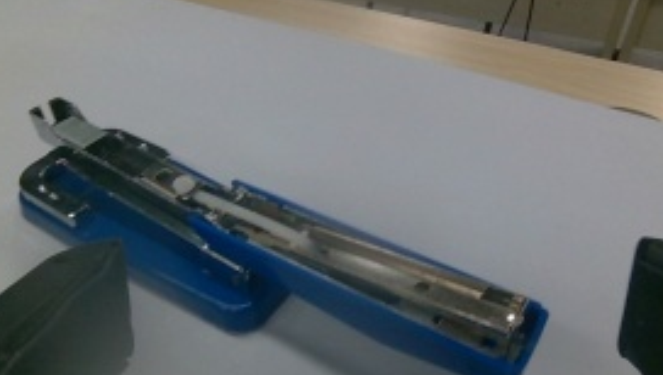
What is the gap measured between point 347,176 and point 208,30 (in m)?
0.190

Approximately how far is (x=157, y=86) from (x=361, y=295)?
0.218 m

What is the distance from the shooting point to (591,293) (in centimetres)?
18.6

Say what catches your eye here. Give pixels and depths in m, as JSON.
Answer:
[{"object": "stapler", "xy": [286, 254], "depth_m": 0.163}]

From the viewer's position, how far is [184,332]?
17.9 cm

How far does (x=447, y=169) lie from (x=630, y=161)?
83 mm

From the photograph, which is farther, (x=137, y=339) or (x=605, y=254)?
(x=605, y=254)

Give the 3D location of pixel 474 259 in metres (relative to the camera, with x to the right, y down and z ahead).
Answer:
(0.054, 0.028, 0.201)

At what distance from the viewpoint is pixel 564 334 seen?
0.174 m

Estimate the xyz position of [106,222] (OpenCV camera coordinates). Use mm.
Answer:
(-89, 14, 207)

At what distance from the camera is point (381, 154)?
25.4cm

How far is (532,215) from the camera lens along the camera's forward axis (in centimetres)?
21.9

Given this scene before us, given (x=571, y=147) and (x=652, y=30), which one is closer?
(x=571, y=147)

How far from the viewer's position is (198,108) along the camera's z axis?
0.293 metres

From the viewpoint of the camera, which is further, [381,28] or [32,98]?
[381,28]

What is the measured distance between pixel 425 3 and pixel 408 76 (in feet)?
3.938

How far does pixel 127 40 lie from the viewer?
1.204 ft

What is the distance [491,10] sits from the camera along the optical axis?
134.3 cm
